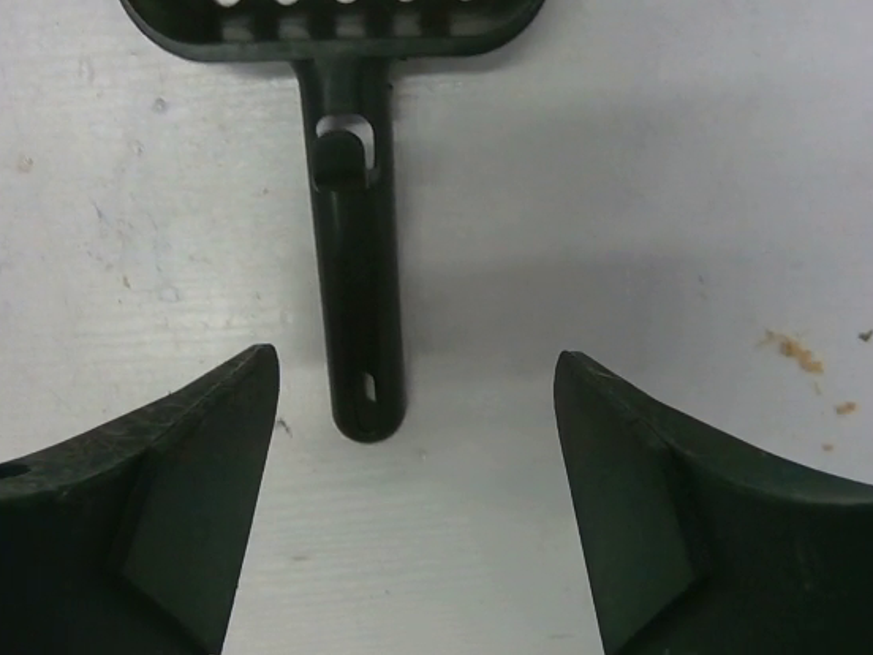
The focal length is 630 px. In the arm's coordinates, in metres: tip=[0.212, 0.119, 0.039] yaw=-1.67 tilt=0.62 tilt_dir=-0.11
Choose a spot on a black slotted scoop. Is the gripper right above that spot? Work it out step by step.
Black slotted scoop: at (342, 46)
Going straight down, the gripper lands at: (417, 314)
Error right in the picture ≈ -0.017 m
Error up in the picture ≈ 0.074 m
Picture right, in the arm's axes = (cos(yaw), sin(yaw)) = (cos(-1.67), sin(-1.67)) = (-0.099, -0.995)
Picture up, in the arm's axes = (-sin(yaw), cos(yaw)) = (0.995, -0.099)
Move = error right × picture right + error up × picture up = -0.017 × (-0.099, -0.995) + 0.074 × (0.995, -0.099) = (0.075, 0.010) m
Target = tip + move = (0.212, 0.119) + (0.075, 0.010) = (0.287, 0.129) m
Length of the move = √(0.075² + 0.010²) = 0.076 m
Lined up (within 0.02 m)? 0.076 ≥ 0.02, so no
